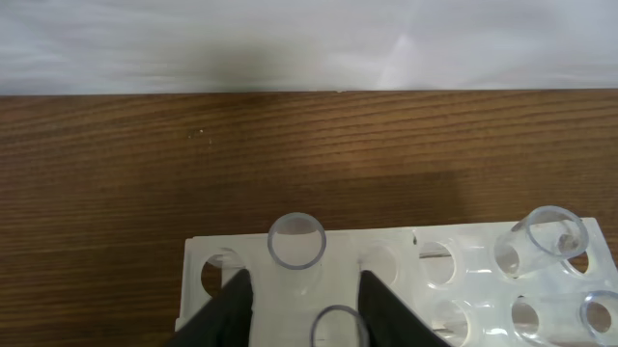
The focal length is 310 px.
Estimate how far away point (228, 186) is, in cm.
23.3
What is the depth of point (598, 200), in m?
0.247
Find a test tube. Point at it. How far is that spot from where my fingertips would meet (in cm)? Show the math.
Where the fingertips would meet: at (303, 289), depth ≈ 9.6 cm
Test tube: at (526, 242), depth ≈ 11.7 cm
Ahead = object depth - fingertip depth = 11.7 - 9.6 = 2.1 cm
Right of the fingertips ≈ 8.5 cm
Down from the fingertips ≈ -1.0 cm
Straight-line distance = √(ahead² + right² + down²) = √(2.1² + 8.5² + (-1.0)²) = 8.8 cm
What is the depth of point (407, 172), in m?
0.247
